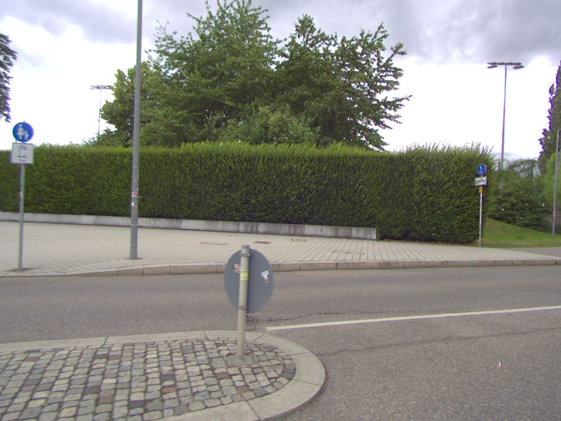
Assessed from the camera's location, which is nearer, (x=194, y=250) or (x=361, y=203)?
(x=194, y=250)

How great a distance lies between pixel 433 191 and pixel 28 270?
14.3 meters

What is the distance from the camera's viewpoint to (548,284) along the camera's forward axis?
26.1ft

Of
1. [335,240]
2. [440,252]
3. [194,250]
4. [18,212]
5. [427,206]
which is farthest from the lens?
[18,212]

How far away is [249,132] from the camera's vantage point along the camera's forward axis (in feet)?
67.3

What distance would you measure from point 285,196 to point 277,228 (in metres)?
1.46

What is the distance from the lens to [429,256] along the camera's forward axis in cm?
1082

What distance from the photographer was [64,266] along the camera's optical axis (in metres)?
7.85

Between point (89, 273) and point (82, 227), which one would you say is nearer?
point (89, 273)

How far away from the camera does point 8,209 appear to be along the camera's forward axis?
2017 centimetres

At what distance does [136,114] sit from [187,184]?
8734mm

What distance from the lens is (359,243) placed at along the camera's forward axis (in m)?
13.5

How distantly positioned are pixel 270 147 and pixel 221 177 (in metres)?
2.66

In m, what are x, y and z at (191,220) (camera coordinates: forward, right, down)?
(17.85, -4.27, 0.46)

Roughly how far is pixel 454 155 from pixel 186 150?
1215 centimetres

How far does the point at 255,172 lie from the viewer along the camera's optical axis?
1723 centimetres

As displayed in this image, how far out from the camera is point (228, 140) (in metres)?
19.5

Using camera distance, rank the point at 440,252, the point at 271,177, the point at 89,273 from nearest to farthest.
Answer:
the point at 89,273 → the point at 440,252 → the point at 271,177

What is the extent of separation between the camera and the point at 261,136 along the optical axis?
19612 millimetres

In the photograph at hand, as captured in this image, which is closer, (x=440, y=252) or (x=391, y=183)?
(x=440, y=252)

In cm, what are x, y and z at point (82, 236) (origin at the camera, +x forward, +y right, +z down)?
(1280, -686, 86)

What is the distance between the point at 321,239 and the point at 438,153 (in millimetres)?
6188

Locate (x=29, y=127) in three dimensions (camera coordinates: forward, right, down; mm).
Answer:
(7715, -5256, -1658)
